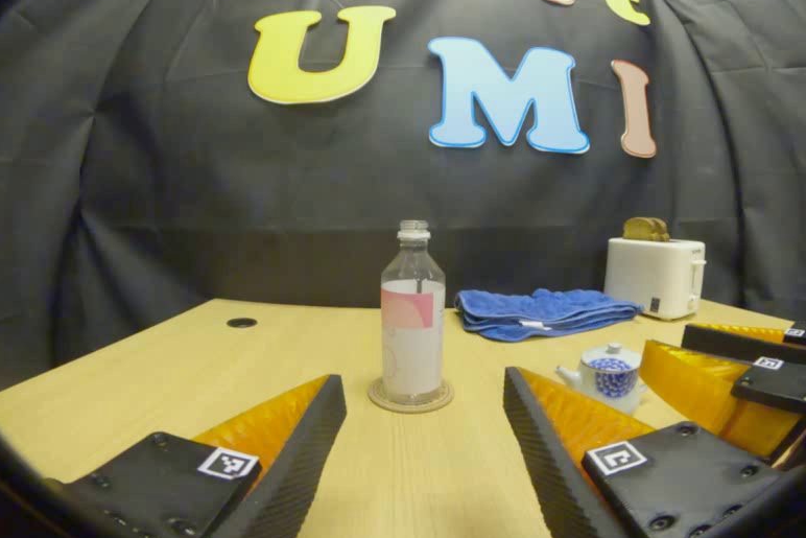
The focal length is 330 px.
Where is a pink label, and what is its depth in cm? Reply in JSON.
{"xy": [406, 307], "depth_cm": 29.6}
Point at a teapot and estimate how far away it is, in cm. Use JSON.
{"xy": [606, 378], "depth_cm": 22.8}
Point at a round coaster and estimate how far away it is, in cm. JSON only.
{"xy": [439, 401], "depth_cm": 30.6}
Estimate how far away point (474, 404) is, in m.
0.303
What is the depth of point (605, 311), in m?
0.548
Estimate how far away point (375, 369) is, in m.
0.394
